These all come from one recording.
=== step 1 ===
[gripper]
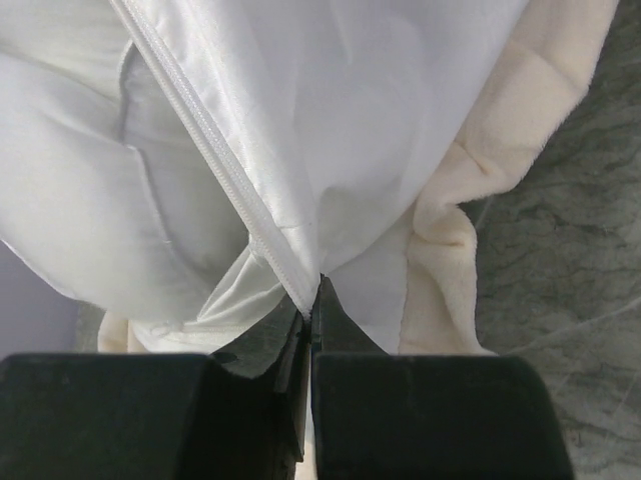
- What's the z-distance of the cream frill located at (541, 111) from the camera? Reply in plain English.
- The cream frill located at (541, 111) appears at a camera distance of 16.9 cm.
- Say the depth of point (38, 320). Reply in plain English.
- The range from the camera to point (38, 320) is 64.7 cm.
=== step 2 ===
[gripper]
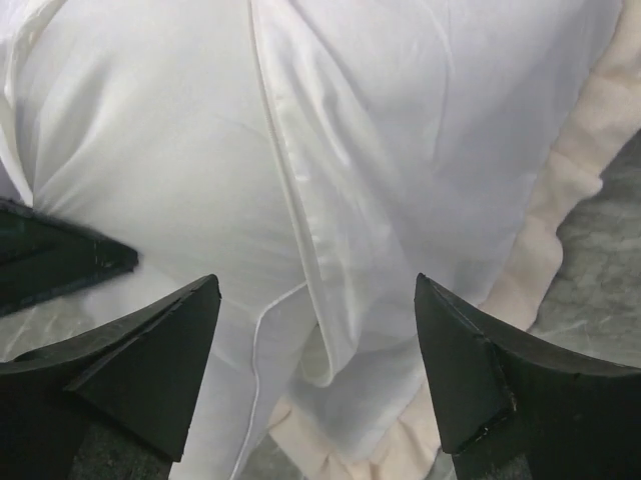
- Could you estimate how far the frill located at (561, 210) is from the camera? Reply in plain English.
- The z-distance from the camera to the frill located at (561, 210) is 28.6 cm.
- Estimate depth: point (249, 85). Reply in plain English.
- Looking through the camera, point (249, 85) is about 17.0 cm away.
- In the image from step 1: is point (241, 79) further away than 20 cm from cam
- No
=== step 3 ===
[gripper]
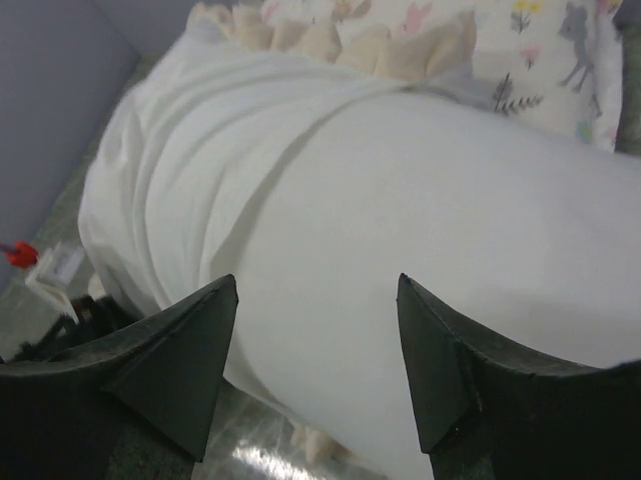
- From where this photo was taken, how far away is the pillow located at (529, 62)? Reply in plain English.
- The pillow located at (529, 62) appears at a camera distance of 39.4 cm.
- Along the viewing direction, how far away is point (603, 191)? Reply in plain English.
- The depth at point (603, 191) is 21.5 cm.
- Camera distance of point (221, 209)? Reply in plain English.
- Relative to the camera, point (221, 209) sits at a depth of 28.7 cm.
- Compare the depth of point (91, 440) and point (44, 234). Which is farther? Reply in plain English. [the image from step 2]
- From the camera's viewpoint, the farther of point (91, 440) and point (44, 234) is point (44, 234).
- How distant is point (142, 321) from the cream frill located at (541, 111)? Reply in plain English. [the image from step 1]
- The segment joining the cream frill located at (541, 111) and point (142, 321) has a length of 20.5 cm.
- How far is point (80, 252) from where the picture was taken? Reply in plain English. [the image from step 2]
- The depth of point (80, 252) is 18.8 cm.
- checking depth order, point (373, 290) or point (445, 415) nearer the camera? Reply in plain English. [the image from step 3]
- In the depth comparison of point (373, 290) and point (445, 415), the closer one is point (445, 415).
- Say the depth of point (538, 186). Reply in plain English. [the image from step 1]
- The depth of point (538, 186) is 20.5 cm.
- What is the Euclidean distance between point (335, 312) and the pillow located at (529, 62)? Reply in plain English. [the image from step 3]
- The 3D distance between point (335, 312) and the pillow located at (529, 62) comes to 33.8 cm.
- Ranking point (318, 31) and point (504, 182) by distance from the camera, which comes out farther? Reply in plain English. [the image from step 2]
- Of point (318, 31) and point (504, 182), the one sitting further away is point (504, 182).
